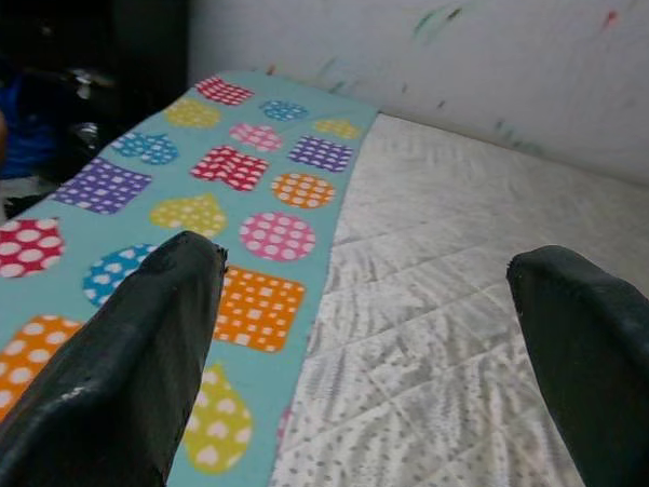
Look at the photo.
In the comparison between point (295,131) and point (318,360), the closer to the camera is point (318,360).
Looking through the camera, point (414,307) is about 685 mm away.
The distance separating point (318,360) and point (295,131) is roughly 665 mm.
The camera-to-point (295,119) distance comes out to 1129 mm.
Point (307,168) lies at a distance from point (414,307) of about 413 mm.
